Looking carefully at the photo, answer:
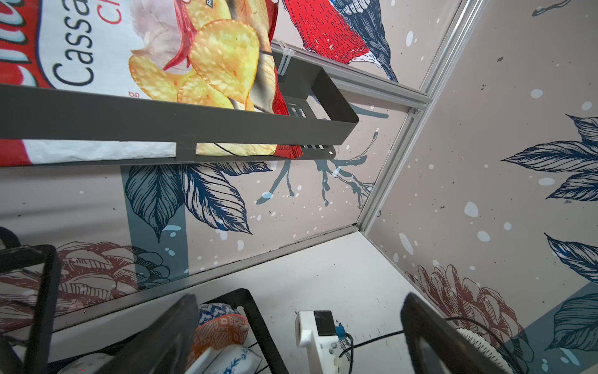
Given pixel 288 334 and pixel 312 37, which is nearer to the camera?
pixel 312 37

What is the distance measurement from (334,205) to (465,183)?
334mm

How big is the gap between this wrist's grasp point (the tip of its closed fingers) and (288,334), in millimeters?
369

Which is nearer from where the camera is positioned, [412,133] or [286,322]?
[286,322]

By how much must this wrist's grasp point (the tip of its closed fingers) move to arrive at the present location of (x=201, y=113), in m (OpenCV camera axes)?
(-0.073, -0.100, 0.066)

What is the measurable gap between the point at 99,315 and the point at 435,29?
86.2cm

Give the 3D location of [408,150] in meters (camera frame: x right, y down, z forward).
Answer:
(0.329, -0.088, 0.624)

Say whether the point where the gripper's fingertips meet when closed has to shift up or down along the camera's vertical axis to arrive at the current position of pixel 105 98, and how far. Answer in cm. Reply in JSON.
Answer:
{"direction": "up", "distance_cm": 9.8}

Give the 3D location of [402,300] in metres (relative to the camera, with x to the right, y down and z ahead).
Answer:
(0.263, 0.276, 0.527)

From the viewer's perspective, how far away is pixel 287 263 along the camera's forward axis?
527 mm

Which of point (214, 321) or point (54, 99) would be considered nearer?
point (54, 99)

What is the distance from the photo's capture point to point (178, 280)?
0.440m

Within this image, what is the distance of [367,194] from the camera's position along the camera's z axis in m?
0.716

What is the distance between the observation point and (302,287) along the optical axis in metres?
0.483

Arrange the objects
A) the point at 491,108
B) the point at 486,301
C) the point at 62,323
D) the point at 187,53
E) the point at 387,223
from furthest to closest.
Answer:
the point at 387,223
the point at 486,301
the point at 491,108
the point at 62,323
the point at 187,53

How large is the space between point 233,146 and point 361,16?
0.356m

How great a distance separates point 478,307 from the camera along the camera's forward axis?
522 mm

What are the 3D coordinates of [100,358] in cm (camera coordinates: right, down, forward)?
(-21.5, 17.9, 22.9)

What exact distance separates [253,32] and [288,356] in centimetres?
44.9

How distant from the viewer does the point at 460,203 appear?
53.2cm

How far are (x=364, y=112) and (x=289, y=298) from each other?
43.6 cm

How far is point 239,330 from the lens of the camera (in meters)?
0.330

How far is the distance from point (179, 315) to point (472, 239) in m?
0.651

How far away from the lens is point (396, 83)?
461 mm

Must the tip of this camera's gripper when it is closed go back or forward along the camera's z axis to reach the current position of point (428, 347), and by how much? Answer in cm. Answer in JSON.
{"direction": "back", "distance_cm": 1.7}

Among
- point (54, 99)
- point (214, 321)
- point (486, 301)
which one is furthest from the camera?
point (486, 301)

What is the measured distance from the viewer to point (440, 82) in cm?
54.0
